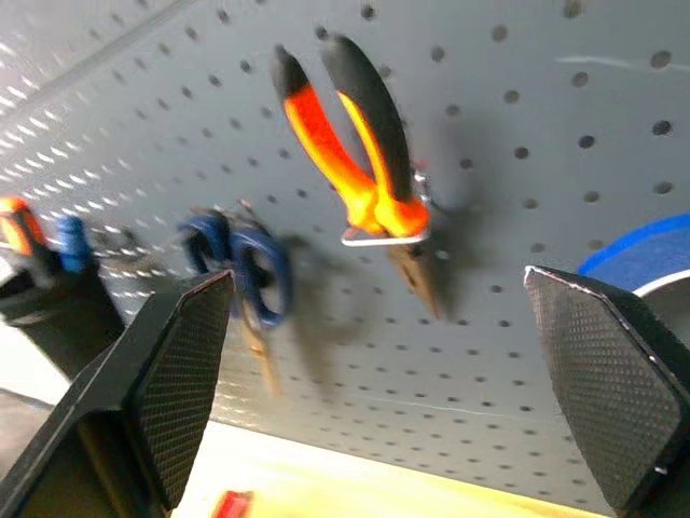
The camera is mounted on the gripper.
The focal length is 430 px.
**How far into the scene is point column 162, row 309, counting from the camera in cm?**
7.5 centimeters

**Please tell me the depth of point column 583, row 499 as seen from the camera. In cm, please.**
31.5 centimeters

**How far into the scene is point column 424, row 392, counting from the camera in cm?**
32.2 centimeters

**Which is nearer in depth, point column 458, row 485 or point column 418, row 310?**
Point column 418, row 310

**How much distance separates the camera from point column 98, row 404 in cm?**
5.7 centimeters

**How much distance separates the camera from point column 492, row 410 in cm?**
30.3 centimeters

